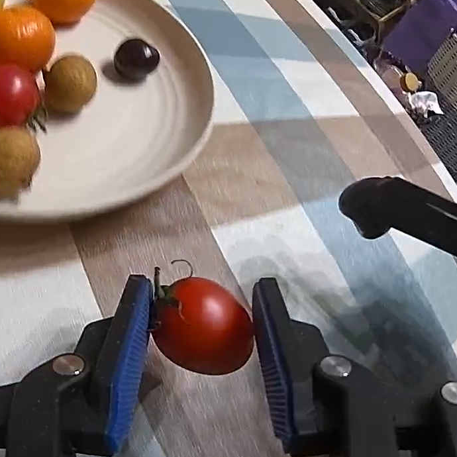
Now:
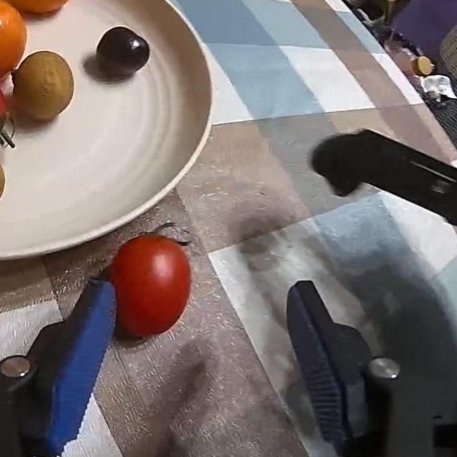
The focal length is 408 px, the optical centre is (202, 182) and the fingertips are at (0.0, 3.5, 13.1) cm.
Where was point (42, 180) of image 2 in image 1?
[68, 160]
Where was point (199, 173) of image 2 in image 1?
[203, 162]
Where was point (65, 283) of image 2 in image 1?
[89, 248]
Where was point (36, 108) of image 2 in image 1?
[63, 102]
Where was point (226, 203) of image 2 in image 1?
[226, 189]
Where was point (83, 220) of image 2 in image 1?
[105, 195]
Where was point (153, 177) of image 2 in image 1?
[163, 162]
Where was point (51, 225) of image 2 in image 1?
[77, 197]
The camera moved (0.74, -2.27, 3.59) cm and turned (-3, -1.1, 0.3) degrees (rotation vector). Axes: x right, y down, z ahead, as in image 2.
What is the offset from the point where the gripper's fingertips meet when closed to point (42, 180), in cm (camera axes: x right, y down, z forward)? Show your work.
In image 1: (68, 160)
Lens distortion: small
With the camera's turn undone = (68, 160) rotated by (3, 1.1, -0.3) degrees = (76, 139)
Parallax in y = 139 - 180 = -41 px
Pixels from centre = 139 - 182 = -43 px
Depth = (focal length × move down - pixels from centre × move ahead) / parallax = (408 × (-2.27) - (-43) × 3.59) / (-41) = (-926.16 - (-154.37)) / (-41) = -771.79 / (-41) = 18.8 cm
Right of the camera ≈ -7.8 cm
Down from the camera ≈ -0.1 cm
From the fingertips = (right, down, depth) - fingertips = (-7.8, -0.1, 18.8) - (0.0, 3.5, 13.1) = (-7.8, -3.6, 5.7) cm
Would closing now pinch that exact spot? no
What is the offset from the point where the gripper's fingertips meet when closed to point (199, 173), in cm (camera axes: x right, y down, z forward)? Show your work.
In image 1: (203, 162)
Lens distortion: small
With the camera's turn undone = (203, 162) rotated by (3, 1.1, -0.3) degrees = (211, 140)
Parallax in y = 140 - 173 = -33 px
Pixels from centre = 140 - 182 = -42 px
Depth = (focal length × move down - pixels from centre × move ahead) / parallax = (408 × (-2.27) - (-42) × 3.59) / (-33) = (-926.16 - (-150.78)) / (-33) = -775.38 / (-33) = 23.5 cm
Right of the camera = (x - centre x) × depth / focal length = (199 - 202) × 23.5 / 408 = -0.2 cm
Down from the camera = (y - centre y) × depth / focal length = (173 - 182) × 23.5 / 408 = -0.5 cm
From the fingertips = (right, down, depth) - fingertips = (-0.2, -0.5, 23.5) - (0.0, 3.5, 13.1) = (-0.2, -4.0, 10.4) cm
Would closing now pinch that exact spot? no
